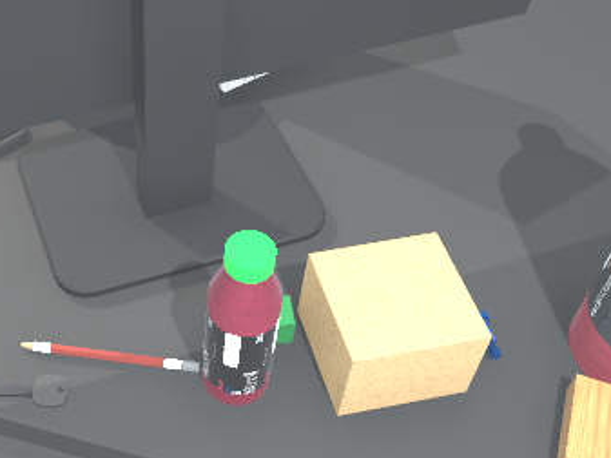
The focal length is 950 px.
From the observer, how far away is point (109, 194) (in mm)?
746

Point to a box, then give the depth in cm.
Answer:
(390, 323), 62.7 cm

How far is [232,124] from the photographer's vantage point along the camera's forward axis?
814mm

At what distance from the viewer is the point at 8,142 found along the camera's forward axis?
777 mm

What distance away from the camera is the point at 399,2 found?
0.718m

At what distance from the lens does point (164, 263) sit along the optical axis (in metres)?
0.709

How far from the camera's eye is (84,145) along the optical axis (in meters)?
0.778

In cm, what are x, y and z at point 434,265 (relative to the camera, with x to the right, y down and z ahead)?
(8.3, 2.4, 66.3)

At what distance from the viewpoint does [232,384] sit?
24.83 inches

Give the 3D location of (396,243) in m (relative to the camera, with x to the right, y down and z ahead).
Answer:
(0.059, 0.010, 0.671)

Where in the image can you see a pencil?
(113, 355)

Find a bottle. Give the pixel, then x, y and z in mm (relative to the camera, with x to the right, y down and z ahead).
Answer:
[242,321], at (-39, 56, 576)

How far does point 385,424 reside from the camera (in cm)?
65.8
